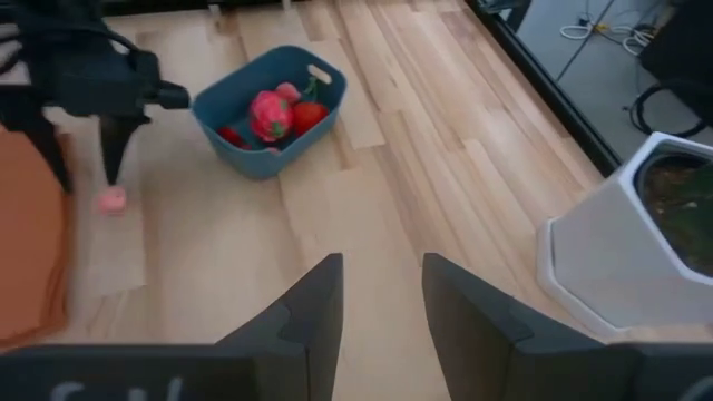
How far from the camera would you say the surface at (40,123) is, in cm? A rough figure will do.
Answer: 29cm
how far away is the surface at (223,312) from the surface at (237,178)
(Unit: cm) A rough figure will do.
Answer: 14cm
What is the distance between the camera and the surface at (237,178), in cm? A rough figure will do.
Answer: 39cm
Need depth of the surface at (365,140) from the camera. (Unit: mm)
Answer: 436mm
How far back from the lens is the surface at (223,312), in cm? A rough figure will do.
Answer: 32cm
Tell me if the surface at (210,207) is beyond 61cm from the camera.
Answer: no
